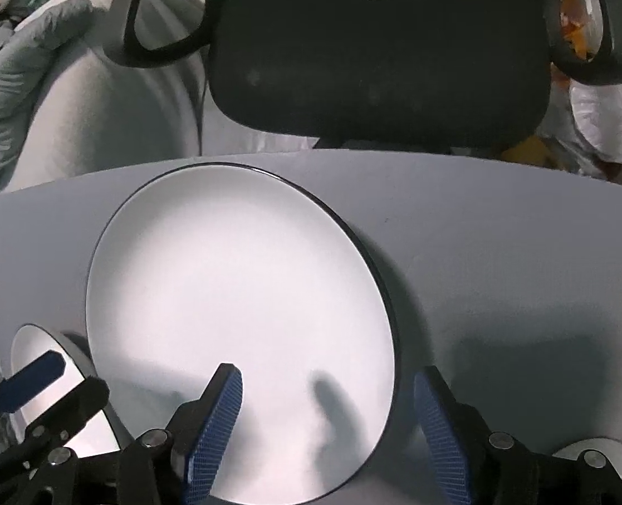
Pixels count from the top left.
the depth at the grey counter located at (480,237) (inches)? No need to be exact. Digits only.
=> 6
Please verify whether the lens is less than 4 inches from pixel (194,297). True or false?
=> False.
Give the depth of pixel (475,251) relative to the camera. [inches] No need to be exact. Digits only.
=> 6
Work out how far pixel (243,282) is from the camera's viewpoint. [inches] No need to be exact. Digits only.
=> 6
